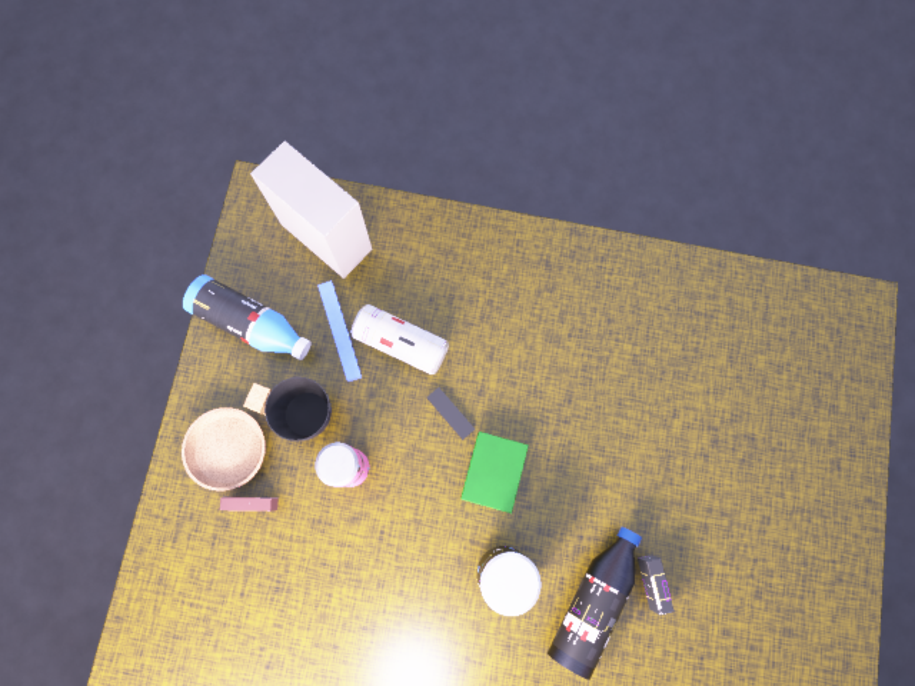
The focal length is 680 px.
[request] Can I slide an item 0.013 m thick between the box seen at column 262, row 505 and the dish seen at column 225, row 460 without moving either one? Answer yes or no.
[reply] no
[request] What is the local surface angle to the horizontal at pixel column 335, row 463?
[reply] 0 degrees
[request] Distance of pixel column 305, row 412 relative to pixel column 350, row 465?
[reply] 0.175 m
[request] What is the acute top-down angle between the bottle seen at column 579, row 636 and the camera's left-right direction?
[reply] 61 degrees
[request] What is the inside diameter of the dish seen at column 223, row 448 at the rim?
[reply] 0.106 m
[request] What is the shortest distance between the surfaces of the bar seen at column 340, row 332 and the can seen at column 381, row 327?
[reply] 0.008 m
